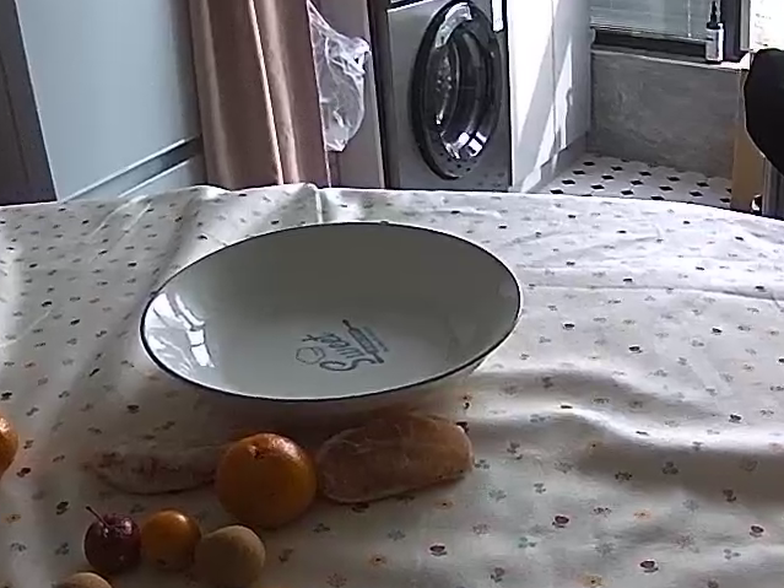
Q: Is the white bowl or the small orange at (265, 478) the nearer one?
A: Should be the small orange.
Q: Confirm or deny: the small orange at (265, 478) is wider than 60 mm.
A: no
